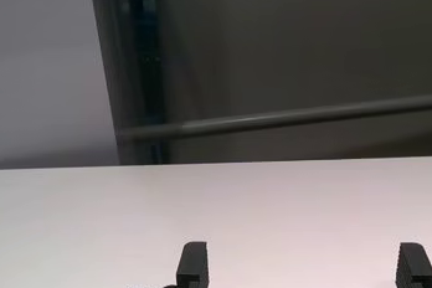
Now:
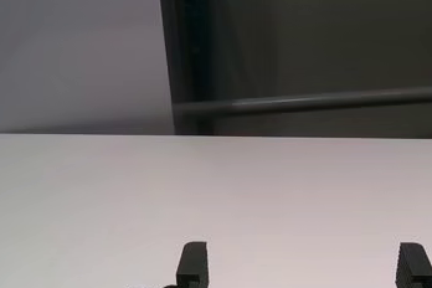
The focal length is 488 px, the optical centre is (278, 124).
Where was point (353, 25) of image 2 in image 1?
[299, 43]
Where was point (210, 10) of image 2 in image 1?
[158, 32]
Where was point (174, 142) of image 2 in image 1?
[119, 172]
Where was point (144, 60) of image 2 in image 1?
[85, 92]
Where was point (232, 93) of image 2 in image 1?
[184, 113]
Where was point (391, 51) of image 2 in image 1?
[337, 67]
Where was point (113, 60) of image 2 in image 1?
[54, 93]
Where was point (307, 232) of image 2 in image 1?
[241, 260]
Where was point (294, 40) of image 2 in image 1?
[243, 59]
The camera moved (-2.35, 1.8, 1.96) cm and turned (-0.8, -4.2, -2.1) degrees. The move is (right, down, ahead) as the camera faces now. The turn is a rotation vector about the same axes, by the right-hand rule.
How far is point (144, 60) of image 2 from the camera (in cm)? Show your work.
Same point in image 1: (85, 92)
Lens distortion: small
Without the rotation = (85, 92) rotated by (0.8, 4.2, 2.1) degrees = (126, 80)
Disparity in y = 80 - 60 = 20 px
Pixels from centre = 80 - 124 = -44 px
Depth = (focal length × move down - pixels from centre × move ahead) / disparity = (488 × 1.8 - (-44) × 1.96) / 20 = (878.4 - (-86.24)) / 20 = 964.64 / 20 = 48.2 cm
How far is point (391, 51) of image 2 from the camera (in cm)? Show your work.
Same point in image 1: (337, 67)
Lens distortion: small
Without the rotation = (337, 67) rotated by (0.8, 4.2, 2.1) degrees = (376, 62)
Disparity in x = 376 - 391 = -15 px
Pixels from centre = 376 - 278 = 98 px
Depth = (focal length × move right - pixels from centre × move ahead) / disparity = (488 × (-2.35) - 98 × 1.96) / (-15) = (-1146.8 - 192.08) / (-15) = -1338.88 / (-15) = 89.3 cm
